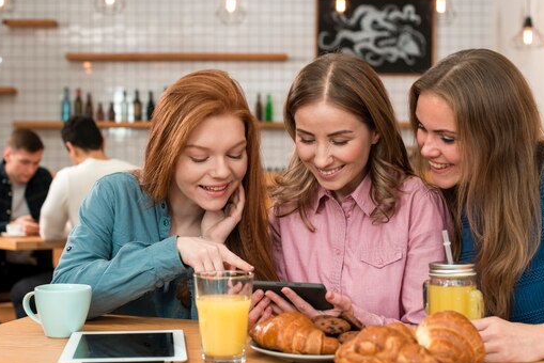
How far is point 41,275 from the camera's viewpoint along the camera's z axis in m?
4.63

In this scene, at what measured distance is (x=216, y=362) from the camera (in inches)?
55.9

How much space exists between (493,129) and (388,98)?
288 mm

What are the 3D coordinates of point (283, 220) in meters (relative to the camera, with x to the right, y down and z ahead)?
(0.03, 0.10, 2.12)

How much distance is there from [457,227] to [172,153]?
26.5 inches

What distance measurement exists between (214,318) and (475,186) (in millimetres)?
731

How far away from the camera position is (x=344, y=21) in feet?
22.2

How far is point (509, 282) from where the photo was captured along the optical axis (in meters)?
1.79

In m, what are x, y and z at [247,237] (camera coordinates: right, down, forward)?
(-0.06, 0.13, 2.04)

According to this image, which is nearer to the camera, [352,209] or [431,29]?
[352,209]

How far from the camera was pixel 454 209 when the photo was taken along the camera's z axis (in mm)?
1998

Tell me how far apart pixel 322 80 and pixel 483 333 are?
0.77 metres

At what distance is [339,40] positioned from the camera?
6.77 m

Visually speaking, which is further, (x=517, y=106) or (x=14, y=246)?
(x=14, y=246)

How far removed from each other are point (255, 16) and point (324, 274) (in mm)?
5020

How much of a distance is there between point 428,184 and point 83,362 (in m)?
0.97

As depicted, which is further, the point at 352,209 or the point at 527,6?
the point at 527,6

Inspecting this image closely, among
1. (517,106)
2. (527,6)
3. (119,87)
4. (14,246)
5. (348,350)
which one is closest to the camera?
(348,350)

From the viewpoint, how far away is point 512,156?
1.86m

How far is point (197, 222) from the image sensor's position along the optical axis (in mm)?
2149

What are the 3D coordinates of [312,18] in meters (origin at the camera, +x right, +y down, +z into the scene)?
(0.33, -1.30, 6.82)

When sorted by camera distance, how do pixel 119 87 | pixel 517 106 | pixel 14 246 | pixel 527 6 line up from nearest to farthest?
pixel 517 106
pixel 14 246
pixel 527 6
pixel 119 87

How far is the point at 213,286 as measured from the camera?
1422mm
